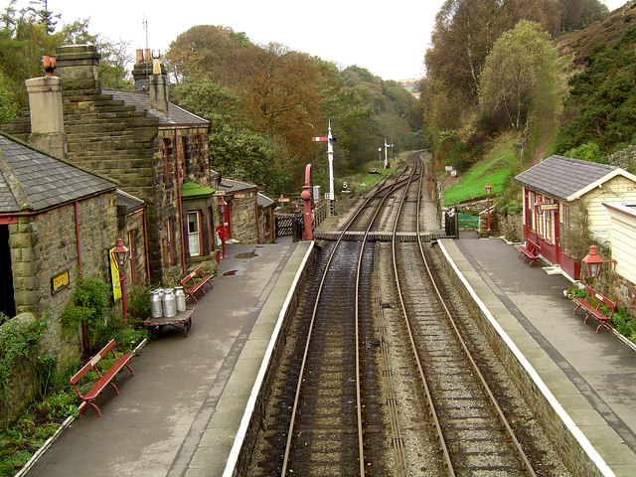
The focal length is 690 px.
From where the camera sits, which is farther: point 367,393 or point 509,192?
point 509,192

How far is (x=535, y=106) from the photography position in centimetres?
5631

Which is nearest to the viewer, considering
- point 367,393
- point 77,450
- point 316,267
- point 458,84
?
point 77,450

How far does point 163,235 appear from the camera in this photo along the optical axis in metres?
20.2

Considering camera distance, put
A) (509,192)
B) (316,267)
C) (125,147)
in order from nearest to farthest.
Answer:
(125,147), (316,267), (509,192)

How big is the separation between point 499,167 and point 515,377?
36.5 meters

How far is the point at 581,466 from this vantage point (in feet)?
32.1

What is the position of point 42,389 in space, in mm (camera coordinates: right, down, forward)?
(-4823, 2633, 11992)

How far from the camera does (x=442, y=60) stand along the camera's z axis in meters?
64.8

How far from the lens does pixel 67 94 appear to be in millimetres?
19078

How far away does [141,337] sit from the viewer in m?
16.1

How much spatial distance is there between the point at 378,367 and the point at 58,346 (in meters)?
6.89

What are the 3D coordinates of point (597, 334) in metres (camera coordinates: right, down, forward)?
(6.21, 2.13, 15.23)

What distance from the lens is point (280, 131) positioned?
52.2 metres

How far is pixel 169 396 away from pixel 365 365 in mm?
4910

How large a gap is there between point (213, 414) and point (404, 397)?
412cm

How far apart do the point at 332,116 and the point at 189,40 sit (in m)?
17.9

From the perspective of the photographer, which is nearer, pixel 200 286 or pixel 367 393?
pixel 367 393

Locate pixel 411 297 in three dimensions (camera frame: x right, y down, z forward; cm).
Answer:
(299, 188, 2181)

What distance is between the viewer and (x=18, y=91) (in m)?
39.0

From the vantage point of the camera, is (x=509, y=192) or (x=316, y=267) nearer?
(x=316, y=267)

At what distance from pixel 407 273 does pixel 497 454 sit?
14325mm

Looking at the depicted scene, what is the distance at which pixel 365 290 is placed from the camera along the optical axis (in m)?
23.0
